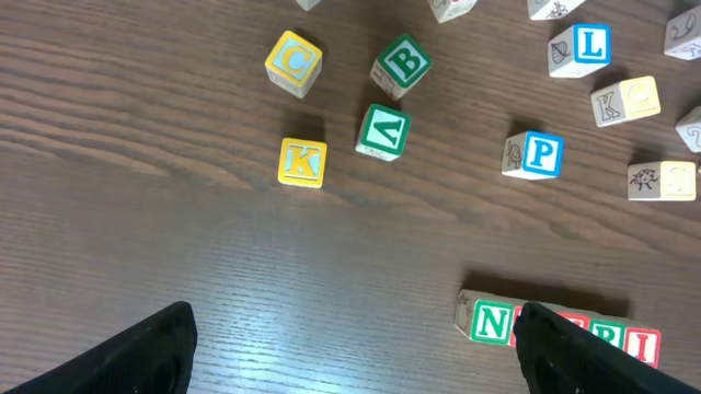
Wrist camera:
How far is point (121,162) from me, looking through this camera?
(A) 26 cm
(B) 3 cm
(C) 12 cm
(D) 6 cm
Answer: (A) 26 cm
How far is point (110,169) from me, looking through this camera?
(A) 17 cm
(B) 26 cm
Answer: (B) 26 cm
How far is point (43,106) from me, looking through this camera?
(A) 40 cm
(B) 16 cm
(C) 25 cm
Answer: (C) 25 cm
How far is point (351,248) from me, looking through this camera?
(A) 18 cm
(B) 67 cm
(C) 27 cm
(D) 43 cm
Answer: (C) 27 cm
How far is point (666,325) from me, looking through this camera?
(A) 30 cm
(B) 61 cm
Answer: (A) 30 cm
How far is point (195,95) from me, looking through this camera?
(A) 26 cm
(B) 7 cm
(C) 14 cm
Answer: (A) 26 cm
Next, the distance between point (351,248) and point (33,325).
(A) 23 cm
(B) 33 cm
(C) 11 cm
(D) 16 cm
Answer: (A) 23 cm
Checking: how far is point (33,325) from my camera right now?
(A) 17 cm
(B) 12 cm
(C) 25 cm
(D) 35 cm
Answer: (C) 25 cm
